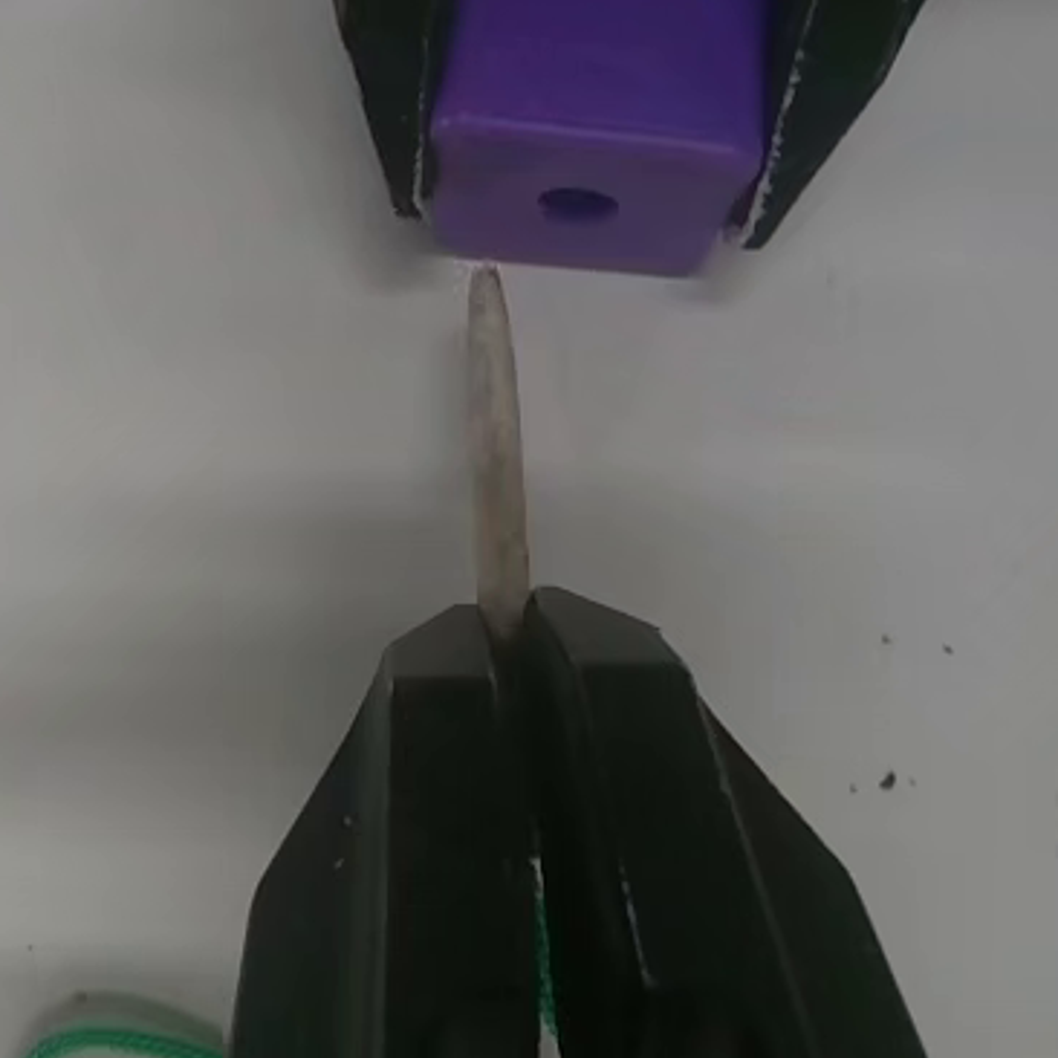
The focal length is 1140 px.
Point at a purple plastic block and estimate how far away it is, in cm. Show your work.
Location: (602, 93)
Endpoints: (451, 43), (765, 76)
Span in pixels = √((765 − 451)² + (76 − 43)²) = 316 px
Actual span ≈ 2.7 cm
Distance from the camera = focal length × actual span ÷ span in pixels = 1140 × 2.7 ÷ 316 = 9.7 cm
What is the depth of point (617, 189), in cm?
10.4
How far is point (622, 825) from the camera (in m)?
0.065
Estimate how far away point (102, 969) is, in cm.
12.0
